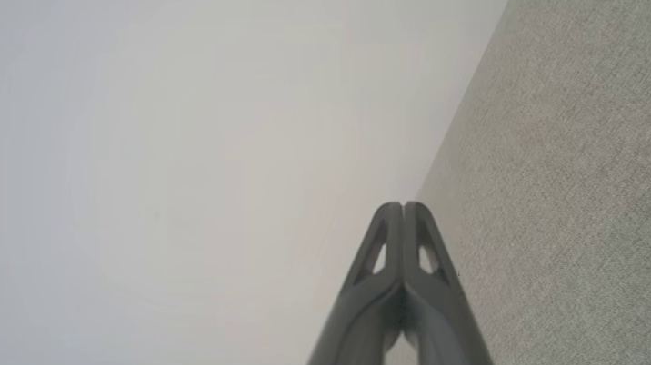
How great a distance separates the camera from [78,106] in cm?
60.2

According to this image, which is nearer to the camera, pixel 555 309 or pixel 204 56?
pixel 555 309

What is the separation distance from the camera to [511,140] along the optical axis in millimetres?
278

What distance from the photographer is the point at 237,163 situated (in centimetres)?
68.2

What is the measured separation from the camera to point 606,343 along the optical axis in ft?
0.57

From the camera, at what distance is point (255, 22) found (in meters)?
0.56

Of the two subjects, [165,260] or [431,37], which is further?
[165,260]

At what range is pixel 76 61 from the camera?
1.861 ft

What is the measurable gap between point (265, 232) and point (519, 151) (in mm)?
509

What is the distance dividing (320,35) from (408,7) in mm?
118

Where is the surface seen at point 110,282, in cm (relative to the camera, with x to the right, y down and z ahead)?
(-33.1, 15.4, 77.7)

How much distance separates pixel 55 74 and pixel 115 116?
81 millimetres

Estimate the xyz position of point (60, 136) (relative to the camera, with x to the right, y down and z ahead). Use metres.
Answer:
(-0.331, -0.060, 0.618)

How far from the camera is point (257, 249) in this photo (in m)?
0.74

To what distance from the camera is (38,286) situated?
76.0cm

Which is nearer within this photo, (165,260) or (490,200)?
(490,200)

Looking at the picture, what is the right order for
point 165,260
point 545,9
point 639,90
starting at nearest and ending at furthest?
point 639,90 < point 545,9 < point 165,260

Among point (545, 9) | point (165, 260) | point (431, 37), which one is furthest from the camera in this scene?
point (165, 260)

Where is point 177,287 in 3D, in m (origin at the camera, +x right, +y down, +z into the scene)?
(-0.236, 0.169, 0.798)

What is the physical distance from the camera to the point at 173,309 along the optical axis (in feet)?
2.73

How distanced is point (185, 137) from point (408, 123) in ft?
1.02

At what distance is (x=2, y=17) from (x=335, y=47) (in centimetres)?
36.8

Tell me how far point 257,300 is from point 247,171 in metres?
0.26
